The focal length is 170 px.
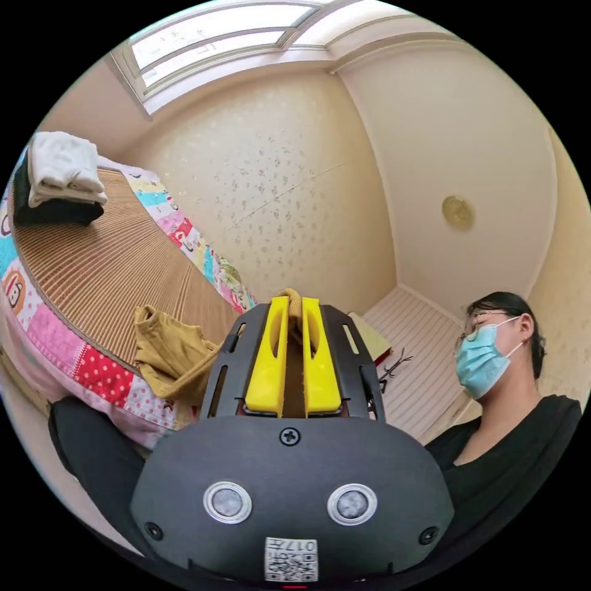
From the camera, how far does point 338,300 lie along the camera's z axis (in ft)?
9.628

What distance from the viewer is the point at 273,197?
169.3cm

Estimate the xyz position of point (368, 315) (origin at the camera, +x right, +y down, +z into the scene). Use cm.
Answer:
(145.8, 28.5, 342.8)

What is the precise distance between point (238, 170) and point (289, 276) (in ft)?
4.679

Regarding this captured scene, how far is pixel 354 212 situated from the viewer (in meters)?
2.178

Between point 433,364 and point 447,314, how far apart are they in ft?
3.711

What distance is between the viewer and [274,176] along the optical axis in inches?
61.76

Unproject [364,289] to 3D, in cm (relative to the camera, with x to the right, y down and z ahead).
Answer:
(122.3, -23.5, 308.1)

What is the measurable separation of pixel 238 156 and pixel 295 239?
115.9 cm

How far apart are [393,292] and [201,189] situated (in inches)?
152.91

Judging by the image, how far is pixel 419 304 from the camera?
10.117ft

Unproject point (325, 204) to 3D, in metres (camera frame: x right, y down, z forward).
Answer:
(0.341, -1.211, 1.964)

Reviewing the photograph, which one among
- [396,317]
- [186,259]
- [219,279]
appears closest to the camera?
[186,259]

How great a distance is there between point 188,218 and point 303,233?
4.406 feet

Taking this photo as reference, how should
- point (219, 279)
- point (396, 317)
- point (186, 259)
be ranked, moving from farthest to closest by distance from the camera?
point (396, 317) > point (219, 279) > point (186, 259)

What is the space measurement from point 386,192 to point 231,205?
227.8 cm

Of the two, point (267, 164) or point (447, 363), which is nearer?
point (267, 164)

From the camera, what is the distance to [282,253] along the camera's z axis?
2.094 metres

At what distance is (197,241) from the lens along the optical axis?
53.72 inches

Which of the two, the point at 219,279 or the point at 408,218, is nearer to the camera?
the point at 219,279

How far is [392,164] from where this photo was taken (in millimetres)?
1721

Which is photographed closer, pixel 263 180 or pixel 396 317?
pixel 263 180

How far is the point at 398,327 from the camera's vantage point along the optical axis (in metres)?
2.971
